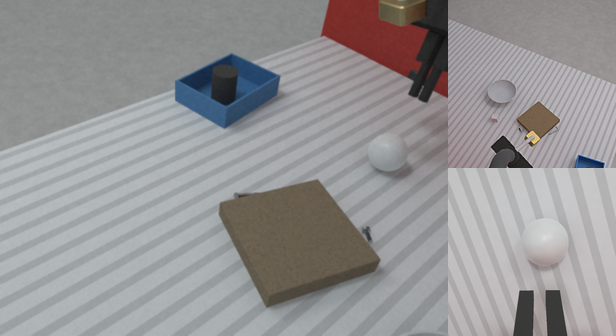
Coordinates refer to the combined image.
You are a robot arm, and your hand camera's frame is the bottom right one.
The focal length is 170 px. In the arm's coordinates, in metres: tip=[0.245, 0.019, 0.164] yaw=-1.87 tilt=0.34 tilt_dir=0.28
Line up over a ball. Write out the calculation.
Ball: at (544, 242)
Spot straight below the gripper: (551, 264)
Error right in the image ≈ -0.005 m
Error up in the image ≈ 0.030 m
Image right, in the arm's axes = (cos(yaw), sin(yaw)) = (cos(-1.87), sin(-1.87)) = (-0.295, -0.956)
Image up, in the arm's axes = (-sin(yaw), cos(yaw)) = (0.956, -0.295)
Move = error right × image right + error up × image up = -0.005 × (-0.295, -0.956) + 0.030 × (0.956, -0.295) = (0.030, -0.004) m
New position = tip + move = (0.245, 0.019) + (0.030, -0.004) = (0.275, 0.015) m
Distance to move = √(0.030² + (-0.004)²) = 0.030 m
Lined up already (within 0.02 m)? 0.030 ≥ 0.02, so no
